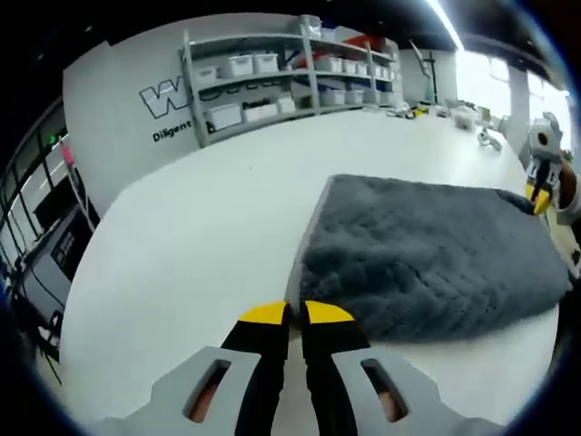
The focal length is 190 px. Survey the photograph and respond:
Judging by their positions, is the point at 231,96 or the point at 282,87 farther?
the point at 282,87

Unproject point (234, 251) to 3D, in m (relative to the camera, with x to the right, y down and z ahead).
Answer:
(-0.065, 0.037, 0.201)

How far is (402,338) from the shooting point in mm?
93

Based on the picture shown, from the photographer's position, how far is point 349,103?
2854mm

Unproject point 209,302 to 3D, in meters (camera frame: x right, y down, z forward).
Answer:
(-0.076, 0.076, 0.149)

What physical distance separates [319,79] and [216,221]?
3.62m

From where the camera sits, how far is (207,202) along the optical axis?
1.042 feet

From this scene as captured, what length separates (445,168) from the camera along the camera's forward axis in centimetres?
29.5

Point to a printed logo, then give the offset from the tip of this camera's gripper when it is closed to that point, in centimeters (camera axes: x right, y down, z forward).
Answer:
[163,98], offset (-165.4, -155.9, 154.5)

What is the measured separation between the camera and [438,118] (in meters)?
0.96

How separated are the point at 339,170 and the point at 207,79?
7.098ft

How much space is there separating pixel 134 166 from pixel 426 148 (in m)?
2.78

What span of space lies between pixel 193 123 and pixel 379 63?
4380 mm

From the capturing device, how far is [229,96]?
2.19 m

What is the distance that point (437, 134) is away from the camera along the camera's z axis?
537 mm

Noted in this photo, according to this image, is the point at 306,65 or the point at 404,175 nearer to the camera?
the point at 404,175

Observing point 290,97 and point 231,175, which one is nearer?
point 231,175

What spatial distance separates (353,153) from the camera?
409 mm
